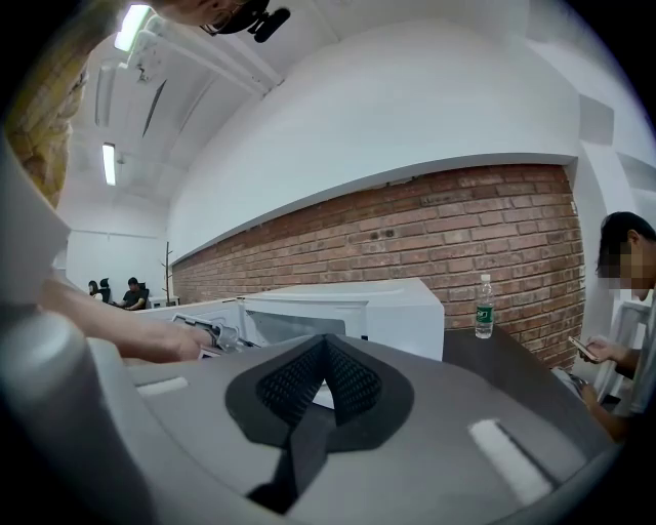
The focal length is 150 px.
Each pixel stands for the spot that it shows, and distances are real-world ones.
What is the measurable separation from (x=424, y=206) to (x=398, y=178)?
17.0 centimetres

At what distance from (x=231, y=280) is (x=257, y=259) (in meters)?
0.45

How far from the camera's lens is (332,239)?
80.8cm

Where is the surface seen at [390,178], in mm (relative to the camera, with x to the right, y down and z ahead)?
(265, -354, 608)

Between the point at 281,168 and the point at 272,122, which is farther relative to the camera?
the point at 272,122

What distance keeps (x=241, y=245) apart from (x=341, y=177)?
996 millimetres

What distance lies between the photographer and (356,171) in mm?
612

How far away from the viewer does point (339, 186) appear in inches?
25.82

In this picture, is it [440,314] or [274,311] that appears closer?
[440,314]

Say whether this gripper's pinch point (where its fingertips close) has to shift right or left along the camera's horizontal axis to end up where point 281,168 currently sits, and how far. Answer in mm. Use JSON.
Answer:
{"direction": "left", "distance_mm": 277}

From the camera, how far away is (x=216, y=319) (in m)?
0.31

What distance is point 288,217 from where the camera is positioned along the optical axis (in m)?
0.95

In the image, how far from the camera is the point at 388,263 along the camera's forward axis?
0.68 metres

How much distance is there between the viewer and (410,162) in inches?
20.03

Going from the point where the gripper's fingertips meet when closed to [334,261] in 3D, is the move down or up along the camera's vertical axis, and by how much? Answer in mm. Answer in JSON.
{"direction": "up", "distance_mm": 41}

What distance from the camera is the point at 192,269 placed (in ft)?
6.06

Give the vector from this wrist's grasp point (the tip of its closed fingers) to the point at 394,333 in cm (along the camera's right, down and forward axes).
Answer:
(9.0, 4.2, 7.2)

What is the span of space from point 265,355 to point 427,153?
747mm

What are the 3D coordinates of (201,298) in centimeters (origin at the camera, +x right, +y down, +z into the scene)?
(-167.3, 51.4, 165.8)

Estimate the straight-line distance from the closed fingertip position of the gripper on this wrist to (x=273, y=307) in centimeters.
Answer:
24.4

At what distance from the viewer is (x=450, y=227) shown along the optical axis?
1.811 feet

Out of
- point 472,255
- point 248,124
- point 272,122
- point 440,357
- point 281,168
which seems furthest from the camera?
point 248,124

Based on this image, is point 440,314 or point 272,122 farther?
point 272,122

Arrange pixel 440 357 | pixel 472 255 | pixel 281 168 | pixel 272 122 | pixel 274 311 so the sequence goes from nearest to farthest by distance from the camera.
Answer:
1. pixel 440 357
2. pixel 274 311
3. pixel 472 255
4. pixel 281 168
5. pixel 272 122

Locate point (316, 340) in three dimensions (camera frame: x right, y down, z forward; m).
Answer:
(-0.009, 0.056, 0.100)

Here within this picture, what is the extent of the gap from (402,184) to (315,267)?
613 millimetres

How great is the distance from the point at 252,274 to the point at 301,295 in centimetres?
94.6
